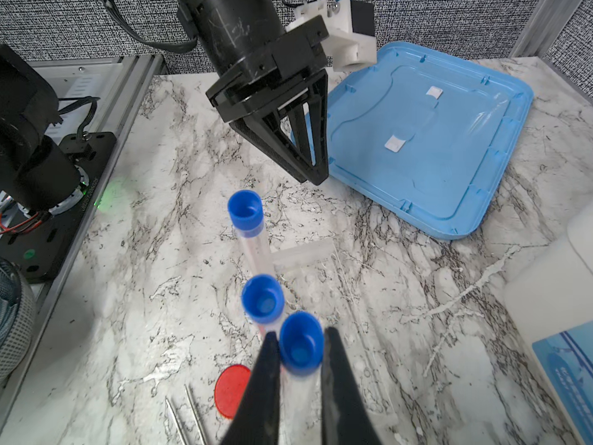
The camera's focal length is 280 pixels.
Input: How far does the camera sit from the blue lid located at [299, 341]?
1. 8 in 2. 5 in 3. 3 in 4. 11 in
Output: 3. 3 in
